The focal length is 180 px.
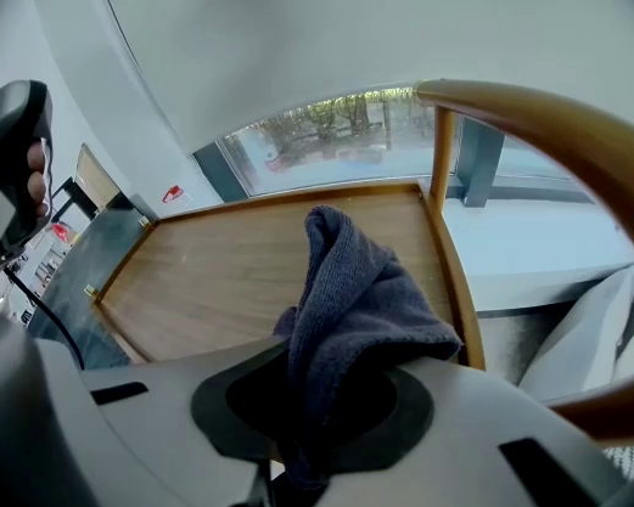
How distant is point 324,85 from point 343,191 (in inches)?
10.64

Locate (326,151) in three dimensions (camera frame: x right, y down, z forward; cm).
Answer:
(3.8, -42.0, 68.9)

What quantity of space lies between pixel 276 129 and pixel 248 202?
55.0 cm

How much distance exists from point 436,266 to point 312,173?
29.34 inches

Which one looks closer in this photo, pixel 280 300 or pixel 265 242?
pixel 280 300

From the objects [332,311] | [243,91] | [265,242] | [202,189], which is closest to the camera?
[332,311]

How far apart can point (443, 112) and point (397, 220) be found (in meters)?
0.124

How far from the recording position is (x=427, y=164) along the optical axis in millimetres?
576

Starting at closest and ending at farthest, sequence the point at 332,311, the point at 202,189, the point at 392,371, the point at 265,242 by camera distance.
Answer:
the point at 392,371
the point at 332,311
the point at 265,242
the point at 202,189

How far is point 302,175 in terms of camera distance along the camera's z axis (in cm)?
79.7

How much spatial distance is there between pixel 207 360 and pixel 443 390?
0.093 metres

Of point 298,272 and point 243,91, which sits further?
point 243,91

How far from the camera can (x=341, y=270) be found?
93 mm

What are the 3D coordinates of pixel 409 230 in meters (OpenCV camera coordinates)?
(0.099, -0.024, 0.182)

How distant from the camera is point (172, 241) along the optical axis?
336 mm

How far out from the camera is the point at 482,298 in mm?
358

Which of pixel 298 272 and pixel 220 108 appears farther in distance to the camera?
pixel 220 108

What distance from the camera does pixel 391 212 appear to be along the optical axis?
0.208 m

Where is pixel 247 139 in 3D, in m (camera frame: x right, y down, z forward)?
(-0.317, -0.515, 0.718)

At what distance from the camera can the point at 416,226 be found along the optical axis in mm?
181

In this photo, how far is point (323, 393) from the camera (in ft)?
0.235

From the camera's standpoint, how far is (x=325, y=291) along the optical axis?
8.8 centimetres

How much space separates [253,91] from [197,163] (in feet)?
1.236
